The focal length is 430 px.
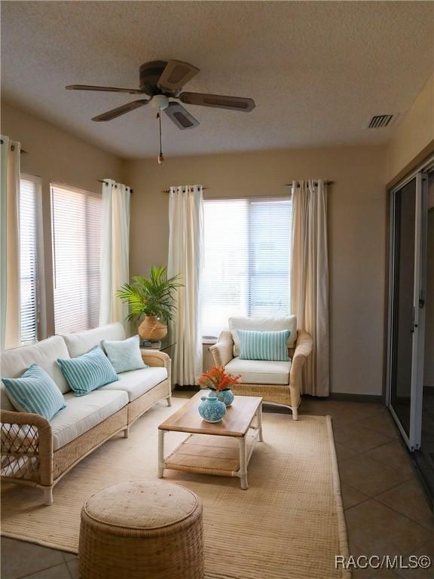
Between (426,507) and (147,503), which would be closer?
(147,503)

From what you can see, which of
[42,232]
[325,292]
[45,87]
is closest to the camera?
[45,87]

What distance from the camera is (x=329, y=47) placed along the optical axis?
258cm

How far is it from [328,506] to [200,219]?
340 cm

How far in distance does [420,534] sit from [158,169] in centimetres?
451

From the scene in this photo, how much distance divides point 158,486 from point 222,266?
332 cm

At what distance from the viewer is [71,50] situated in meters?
2.61

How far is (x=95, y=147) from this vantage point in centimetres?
478

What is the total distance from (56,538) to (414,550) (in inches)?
76.1

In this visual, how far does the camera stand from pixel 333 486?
2.94 meters

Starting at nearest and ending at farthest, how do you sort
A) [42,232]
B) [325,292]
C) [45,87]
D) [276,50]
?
1. [276,50]
2. [45,87]
3. [42,232]
4. [325,292]

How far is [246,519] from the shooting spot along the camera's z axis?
2.58 m

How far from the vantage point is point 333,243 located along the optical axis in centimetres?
488

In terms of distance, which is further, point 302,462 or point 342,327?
point 342,327

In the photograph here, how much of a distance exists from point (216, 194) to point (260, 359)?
2035mm

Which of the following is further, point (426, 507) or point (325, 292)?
point (325, 292)

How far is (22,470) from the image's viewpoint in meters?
2.75

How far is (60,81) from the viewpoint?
3.06m

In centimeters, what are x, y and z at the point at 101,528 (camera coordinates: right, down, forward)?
(-52, 107, 193)

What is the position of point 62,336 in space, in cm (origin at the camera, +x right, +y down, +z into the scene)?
(-137, 42, 384)

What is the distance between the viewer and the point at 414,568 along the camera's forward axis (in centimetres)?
215

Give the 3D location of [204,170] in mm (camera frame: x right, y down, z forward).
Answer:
(-151, -1446, 5238)

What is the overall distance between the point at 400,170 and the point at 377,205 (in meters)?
0.90
